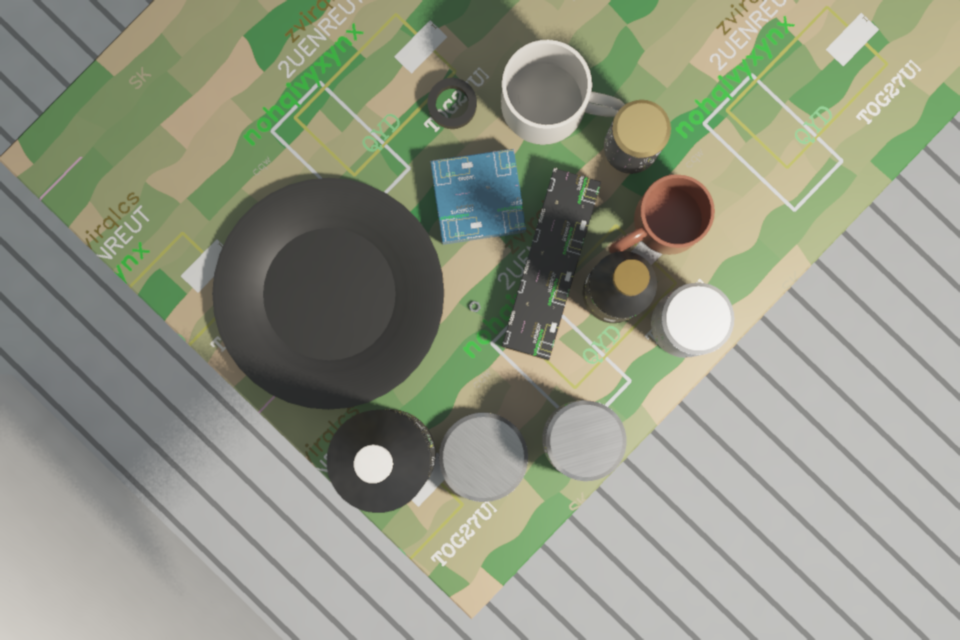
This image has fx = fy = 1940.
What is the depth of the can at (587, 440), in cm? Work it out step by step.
True span ≈ 7.7 cm
Opposite edges: (542, 440), (626, 440)
Span in pixels = 626 - 542 = 84 px
Distance = focal length × true span / span in pixels = 1940 × 7.7 / 84 = 177.8 cm
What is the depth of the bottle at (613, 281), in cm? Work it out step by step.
True span ≈ 5.7 cm
Opposite edges: (597, 265), (642, 310)
Span in pixels = √((642 - 597)² + (310 - 265)²) = 64 px
Distance = focal length × true span / span in pixels = 1940 × 5.7 / 64 = 172.8 cm
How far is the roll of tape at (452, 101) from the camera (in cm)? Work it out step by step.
True span ≈ 4.9 cm
Opposite edges: (452, 78), (452, 128)
Span in pixels = 128 - 78 = 50 px
Distance = focal length × true span / span in pixels = 1940 × 4.9 / 50 = 190.1 cm
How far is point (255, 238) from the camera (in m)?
1.882
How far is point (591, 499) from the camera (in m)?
2.796
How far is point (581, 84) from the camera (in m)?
1.866
